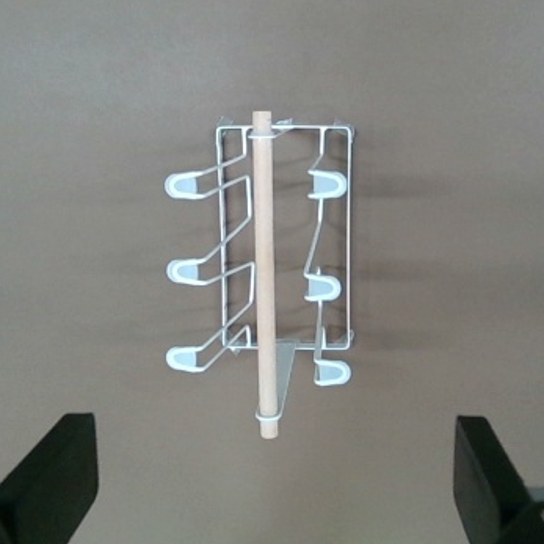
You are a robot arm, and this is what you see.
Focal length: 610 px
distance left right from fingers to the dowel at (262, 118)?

2.6 cm left, approximately.

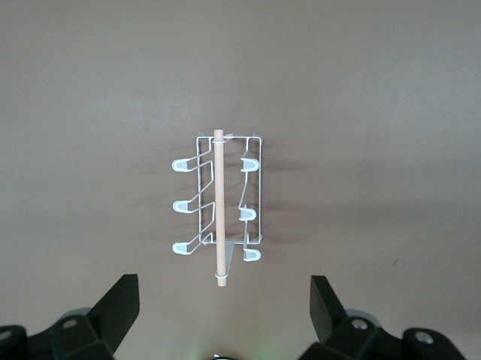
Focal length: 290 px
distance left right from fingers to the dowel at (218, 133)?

2.6 cm left, approximately.

